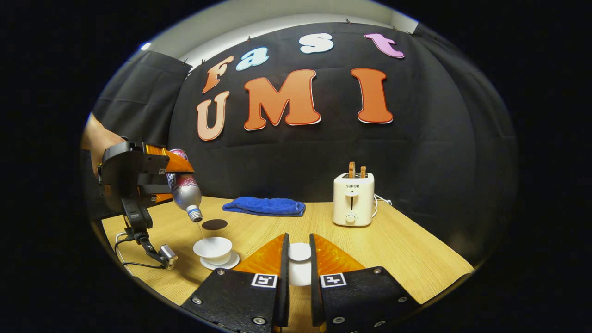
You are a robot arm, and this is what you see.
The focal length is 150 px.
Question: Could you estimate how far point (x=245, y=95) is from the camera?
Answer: I'd say 0.656 metres.

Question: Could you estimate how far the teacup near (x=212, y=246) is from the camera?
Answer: I'd say 0.206 metres.

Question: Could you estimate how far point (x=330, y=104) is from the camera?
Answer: I'd say 0.522 metres.

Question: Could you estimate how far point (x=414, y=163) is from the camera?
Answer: I'd say 0.450 metres.

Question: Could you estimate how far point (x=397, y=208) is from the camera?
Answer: I'd say 0.514 metres.

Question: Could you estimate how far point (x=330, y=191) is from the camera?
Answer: I'd say 0.613 metres.

